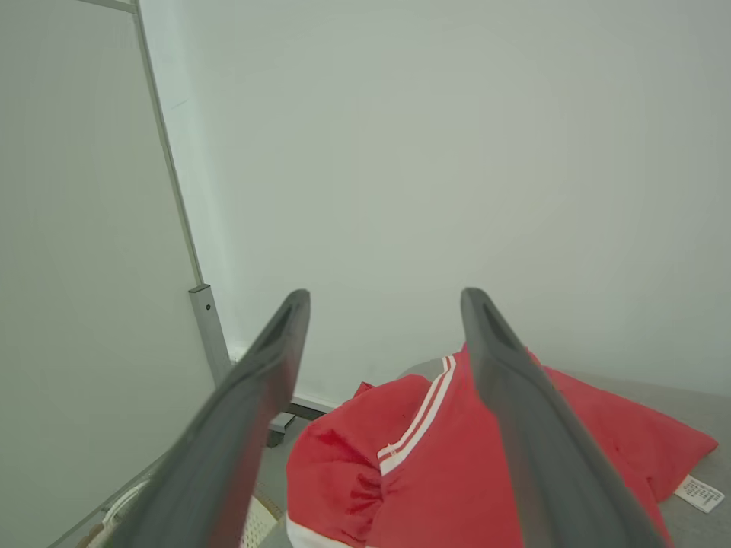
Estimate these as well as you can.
Report the depth difference of the metal post at (207,328) with respect to the garment at (419,463). Give it in millimetres. Roughly is fine. Number only.
537
Is the distance from the camera to point (439,473) smaller than the distance from the camera to point (65,157)? Write 1 for yes and 0 for no.
1
Tell me the distance from the camera to point (298,205). Give it in millimetres. Roughly is fine. Number only.
746
How far does point (46,103) lie from the point of view of this shot (millimetres)? Roughly is fine. Number only.
558
What's the depth to point (525,421) (millimetres)? Roughly is fine. Number only.
70
Okay, point (322,39) versus point (564,200): which one's closer to the camera?
point (564,200)
how far apart point (564,200) and the metal post at (207,328)
Give it in millimetres. Roughly is fine. Number only.
731
